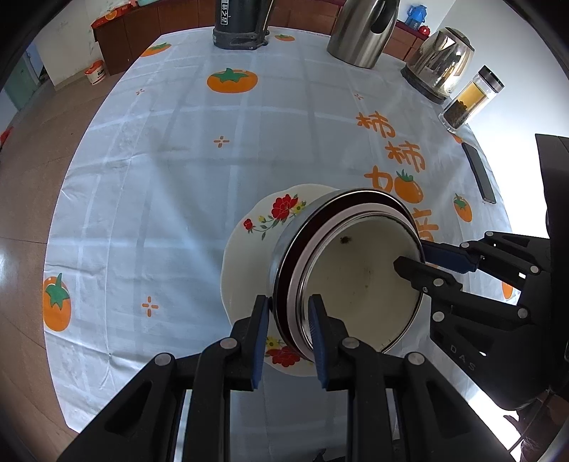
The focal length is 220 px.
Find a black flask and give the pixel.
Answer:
(238, 25)

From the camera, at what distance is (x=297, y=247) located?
11.5cm

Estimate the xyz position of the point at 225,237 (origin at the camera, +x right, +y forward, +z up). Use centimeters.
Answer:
(-6.4, 22.5, 0.8)

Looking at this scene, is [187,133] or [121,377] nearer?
[121,377]

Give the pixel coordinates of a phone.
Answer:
(478,172)

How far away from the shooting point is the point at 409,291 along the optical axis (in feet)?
0.493

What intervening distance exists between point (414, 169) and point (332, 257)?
0.259 meters

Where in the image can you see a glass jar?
(469, 97)

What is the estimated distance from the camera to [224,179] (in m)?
0.242

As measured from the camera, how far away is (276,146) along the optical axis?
0.266 meters

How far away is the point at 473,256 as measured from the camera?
11.4 cm

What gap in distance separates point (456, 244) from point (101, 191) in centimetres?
53.8

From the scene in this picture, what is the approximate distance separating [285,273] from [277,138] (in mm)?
221

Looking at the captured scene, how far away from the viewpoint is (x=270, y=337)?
0.169 metres

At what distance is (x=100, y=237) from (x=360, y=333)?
304mm

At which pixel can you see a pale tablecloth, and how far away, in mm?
(177, 177), 233 mm

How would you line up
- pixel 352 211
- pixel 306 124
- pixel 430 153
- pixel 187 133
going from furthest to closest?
pixel 430 153, pixel 306 124, pixel 187 133, pixel 352 211

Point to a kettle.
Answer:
(441, 60)

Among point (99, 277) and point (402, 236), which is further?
point (99, 277)

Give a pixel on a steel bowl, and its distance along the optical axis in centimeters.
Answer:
[355, 269], 17.1 centimeters

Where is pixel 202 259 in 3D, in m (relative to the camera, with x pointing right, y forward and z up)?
(-0.088, 0.215, -0.016)

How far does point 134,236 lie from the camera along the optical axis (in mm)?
208

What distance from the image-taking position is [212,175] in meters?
0.241
